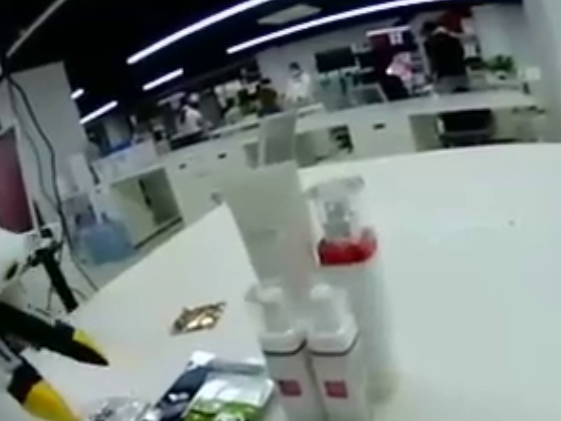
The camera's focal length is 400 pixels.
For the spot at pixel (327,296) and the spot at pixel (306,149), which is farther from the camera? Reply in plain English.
The spot at pixel (306,149) is deeper.
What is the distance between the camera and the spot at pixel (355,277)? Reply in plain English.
9.9 inches.
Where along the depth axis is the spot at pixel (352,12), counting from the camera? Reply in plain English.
204.5 inches, roughly.
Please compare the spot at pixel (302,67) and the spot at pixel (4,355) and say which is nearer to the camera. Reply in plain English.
The closer one is the spot at pixel (4,355).
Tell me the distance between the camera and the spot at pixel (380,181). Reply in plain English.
I'd estimate 34.8 inches.
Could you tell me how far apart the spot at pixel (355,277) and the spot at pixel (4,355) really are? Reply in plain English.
Roughly 11.1 inches.
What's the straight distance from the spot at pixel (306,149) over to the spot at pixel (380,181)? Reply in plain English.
I'd say 117.4 inches.
